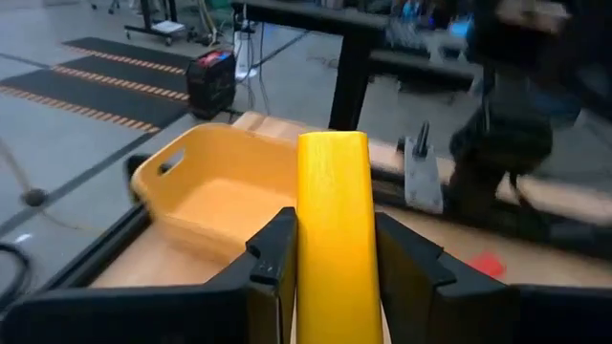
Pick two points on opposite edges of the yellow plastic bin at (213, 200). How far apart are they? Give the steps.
Physical span ≈ 15.7 cm
Opposite edges: (164, 233), (269, 138)
Span in the image = √((269 - 164)² + (233 - 138)²) = 142 px
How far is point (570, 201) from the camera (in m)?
0.476
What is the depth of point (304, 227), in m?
0.100
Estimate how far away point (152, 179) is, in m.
0.311
